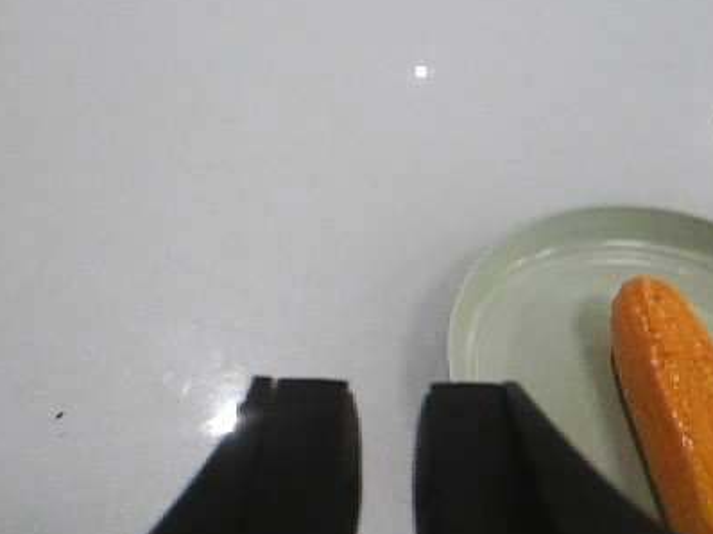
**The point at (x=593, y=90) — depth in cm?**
approximately 54.5 centimeters

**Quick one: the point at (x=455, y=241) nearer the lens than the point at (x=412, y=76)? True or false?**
true

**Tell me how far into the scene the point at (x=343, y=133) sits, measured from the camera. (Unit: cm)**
approximately 50.6 centimeters

